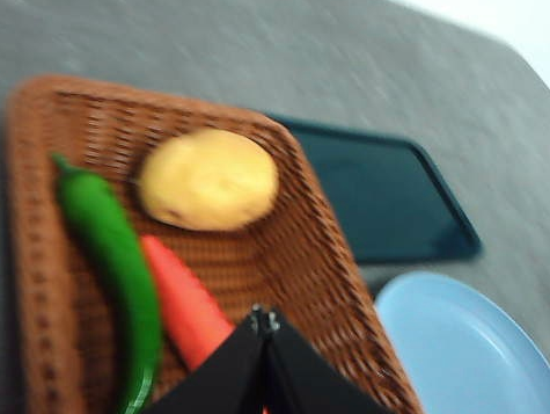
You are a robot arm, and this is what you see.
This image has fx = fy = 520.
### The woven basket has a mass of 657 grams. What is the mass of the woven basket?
657 grams

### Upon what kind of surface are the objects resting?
The objects are resting on a plain grey surface.

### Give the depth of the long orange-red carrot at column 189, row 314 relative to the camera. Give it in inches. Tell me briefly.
11.0 inches, roughly.

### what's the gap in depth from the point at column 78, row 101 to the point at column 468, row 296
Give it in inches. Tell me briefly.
By about 6.4 inches.

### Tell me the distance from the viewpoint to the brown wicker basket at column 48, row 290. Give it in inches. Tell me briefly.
Roughly 8.8 inches.

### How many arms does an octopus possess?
Eight arms

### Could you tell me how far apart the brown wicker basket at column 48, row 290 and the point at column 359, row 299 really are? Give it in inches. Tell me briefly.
Estimated: 7.0 inches.

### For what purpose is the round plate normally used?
It is normally used for serving or holding food.

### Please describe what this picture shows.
The picture shows a brown woven basket containing a long green item, a red item and a rounded yellow item, with a dark tray and a light blue plate beside it and a dark gripper at the lower edge.

